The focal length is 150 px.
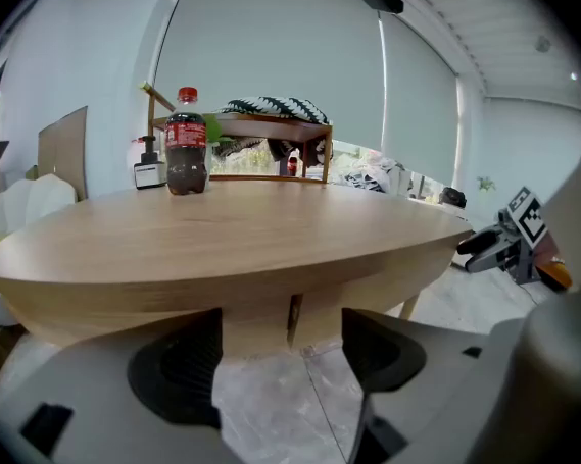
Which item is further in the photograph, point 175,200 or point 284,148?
point 284,148

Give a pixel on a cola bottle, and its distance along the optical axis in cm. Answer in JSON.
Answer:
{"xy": [186, 142], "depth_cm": 17.0}

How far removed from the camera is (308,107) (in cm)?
46.9

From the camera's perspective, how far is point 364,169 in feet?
3.73

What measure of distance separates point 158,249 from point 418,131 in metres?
2.07

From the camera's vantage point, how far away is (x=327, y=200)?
21.5 centimetres

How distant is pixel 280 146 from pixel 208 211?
0.79 m

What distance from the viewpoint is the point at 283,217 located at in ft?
0.38

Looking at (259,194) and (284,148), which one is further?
(284,148)

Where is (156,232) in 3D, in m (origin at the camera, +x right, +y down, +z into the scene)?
(-0.081, -0.001, 0.076)

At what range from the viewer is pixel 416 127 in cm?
115.6

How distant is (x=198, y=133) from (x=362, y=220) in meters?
0.24

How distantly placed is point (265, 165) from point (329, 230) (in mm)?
1088

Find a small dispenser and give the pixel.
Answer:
[148,169]

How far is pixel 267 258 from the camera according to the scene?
0.202ft

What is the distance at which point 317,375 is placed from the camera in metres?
0.33

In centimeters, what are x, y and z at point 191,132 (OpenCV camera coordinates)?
(-13.4, -13.8, 17.0)

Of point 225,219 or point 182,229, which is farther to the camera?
point 225,219

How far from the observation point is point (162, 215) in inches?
4.18
